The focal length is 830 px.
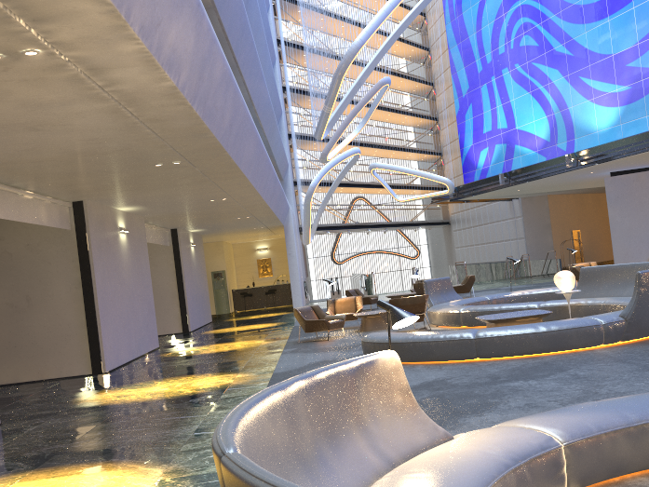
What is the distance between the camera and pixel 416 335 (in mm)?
11991

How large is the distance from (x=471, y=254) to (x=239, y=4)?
43.2m

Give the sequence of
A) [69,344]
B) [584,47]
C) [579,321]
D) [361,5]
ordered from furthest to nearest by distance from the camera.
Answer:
[361,5] > [584,47] > [69,344] > [579,321]

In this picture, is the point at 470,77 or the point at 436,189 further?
the point at 436,189

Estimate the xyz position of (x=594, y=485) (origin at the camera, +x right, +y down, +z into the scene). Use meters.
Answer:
(1.67, 1.50, 5.06)

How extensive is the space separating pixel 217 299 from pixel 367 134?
59.7ft

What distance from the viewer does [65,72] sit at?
7.06m

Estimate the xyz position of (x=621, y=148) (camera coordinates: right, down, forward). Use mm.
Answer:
(10059, -3211, 28097)

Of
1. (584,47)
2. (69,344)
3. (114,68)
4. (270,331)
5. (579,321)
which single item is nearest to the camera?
(114,68)

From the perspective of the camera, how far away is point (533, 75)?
116ft

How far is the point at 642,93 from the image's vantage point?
29149mm

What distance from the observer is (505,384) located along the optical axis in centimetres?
926

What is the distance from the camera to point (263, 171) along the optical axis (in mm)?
18631

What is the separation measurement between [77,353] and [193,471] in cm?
1015

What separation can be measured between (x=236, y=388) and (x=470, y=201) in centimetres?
3428

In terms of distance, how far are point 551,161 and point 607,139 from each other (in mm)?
2169

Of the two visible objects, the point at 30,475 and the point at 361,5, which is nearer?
the point at 30,475

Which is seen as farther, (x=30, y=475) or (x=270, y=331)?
(x=270, y=331)

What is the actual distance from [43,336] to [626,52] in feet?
75.1

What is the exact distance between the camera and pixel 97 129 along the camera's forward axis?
9650 millimetres

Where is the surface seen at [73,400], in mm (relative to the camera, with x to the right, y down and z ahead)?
(-3814, 2388, 12438)

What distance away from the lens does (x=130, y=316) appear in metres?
18.8

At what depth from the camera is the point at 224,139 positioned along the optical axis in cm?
1188
